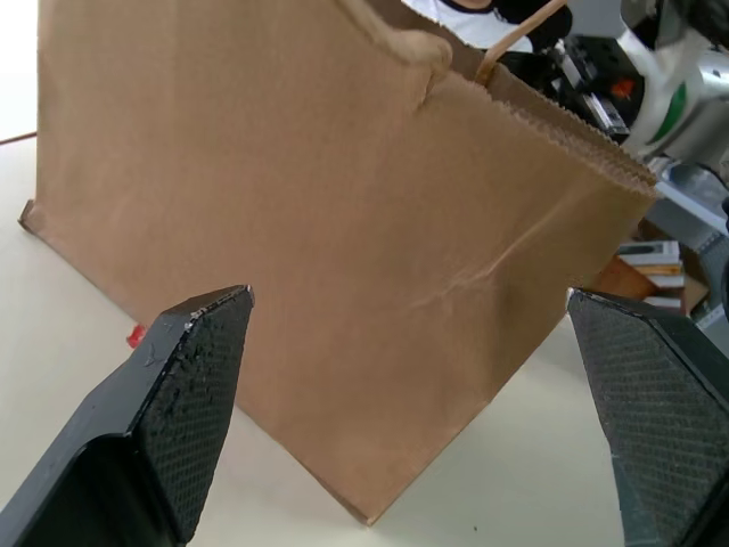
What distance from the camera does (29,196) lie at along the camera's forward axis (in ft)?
0.735

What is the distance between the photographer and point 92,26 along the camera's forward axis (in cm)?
15.8

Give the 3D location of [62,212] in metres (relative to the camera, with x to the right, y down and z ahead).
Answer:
(-0.139, -0.028, 0.204)

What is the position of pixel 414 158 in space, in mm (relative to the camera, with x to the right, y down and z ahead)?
(13, -31, 123)

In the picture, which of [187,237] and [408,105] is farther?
[187,237]

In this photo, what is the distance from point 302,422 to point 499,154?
0.129 m

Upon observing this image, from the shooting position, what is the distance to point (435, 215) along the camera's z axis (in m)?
0.128

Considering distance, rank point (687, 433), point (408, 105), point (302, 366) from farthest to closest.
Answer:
point (302, 366)
point (408, 105)
point (687, 433)

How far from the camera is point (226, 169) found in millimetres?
151

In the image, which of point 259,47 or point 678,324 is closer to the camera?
point 678,324

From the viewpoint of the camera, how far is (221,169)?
0.500 feet

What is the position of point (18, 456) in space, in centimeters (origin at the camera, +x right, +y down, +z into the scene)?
(-11.6, 6.1, 14.7)

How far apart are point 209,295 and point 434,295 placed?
0.071 meters

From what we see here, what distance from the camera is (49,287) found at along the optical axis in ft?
0.641

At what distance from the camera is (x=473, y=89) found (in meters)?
0.111

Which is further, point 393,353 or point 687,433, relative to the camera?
point 393,353

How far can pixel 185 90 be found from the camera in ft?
0.485

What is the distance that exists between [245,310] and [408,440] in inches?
3.80

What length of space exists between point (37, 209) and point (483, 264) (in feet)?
0.684

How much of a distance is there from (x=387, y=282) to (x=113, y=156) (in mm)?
122

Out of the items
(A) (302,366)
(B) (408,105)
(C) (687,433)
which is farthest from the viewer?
(A) (302,366)

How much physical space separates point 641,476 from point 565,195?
6.6cm

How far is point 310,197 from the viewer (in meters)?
0.141
